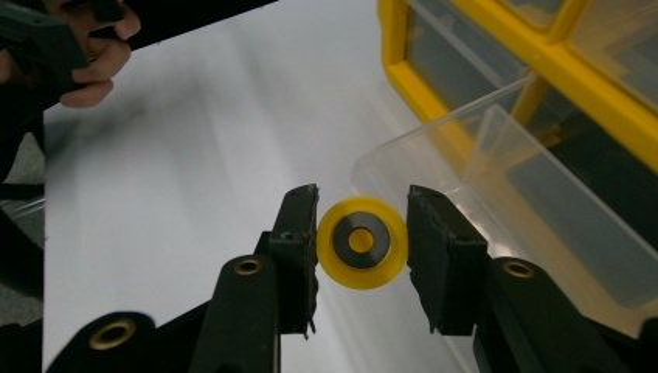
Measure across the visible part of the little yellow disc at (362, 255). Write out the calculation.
True size ≈ 2.4 cm
Endpoints: (362, 196), (362, 288)
Size in the image = 288 - 196 = 92 px
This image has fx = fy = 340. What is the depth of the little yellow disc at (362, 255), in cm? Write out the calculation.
Depth = focal length · true size / size in the image = 340 · 2.4 / 92 = 8.9 cm
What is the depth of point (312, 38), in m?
0.361
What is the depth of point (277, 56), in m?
0.352
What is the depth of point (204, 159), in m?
0.295
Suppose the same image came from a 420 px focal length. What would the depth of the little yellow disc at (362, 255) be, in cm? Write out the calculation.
Depth = focal length · true size / size in the image = 420 · 2.4 / 92 = 11.0 cm
